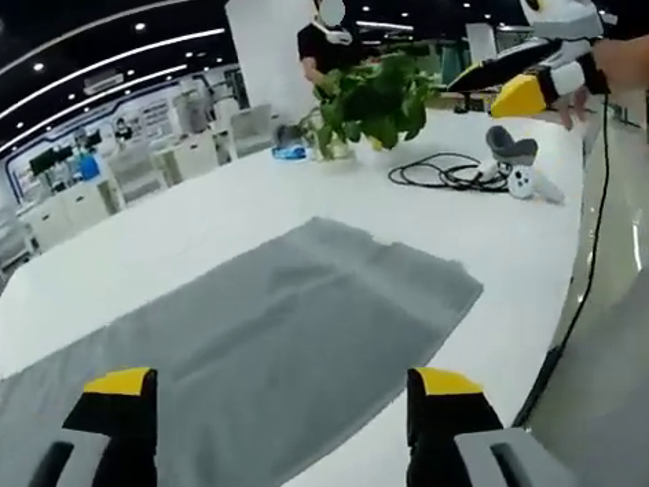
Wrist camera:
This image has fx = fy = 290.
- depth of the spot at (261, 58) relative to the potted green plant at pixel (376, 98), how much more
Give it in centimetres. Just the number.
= 243.4
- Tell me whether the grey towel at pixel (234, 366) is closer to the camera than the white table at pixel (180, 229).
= Yes.
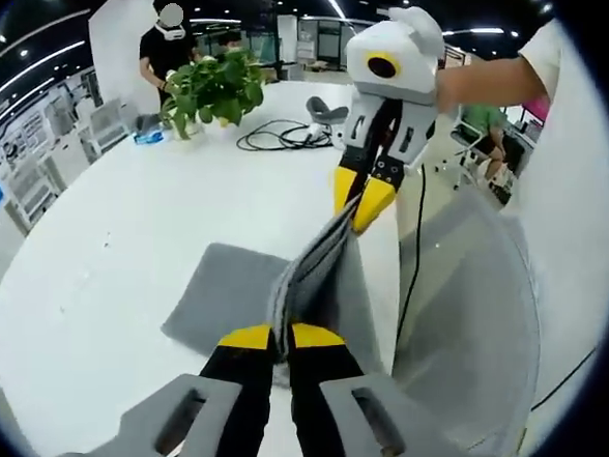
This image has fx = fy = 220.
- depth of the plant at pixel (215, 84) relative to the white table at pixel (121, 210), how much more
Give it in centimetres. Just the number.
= 8.9
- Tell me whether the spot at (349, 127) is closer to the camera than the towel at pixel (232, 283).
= Yes.
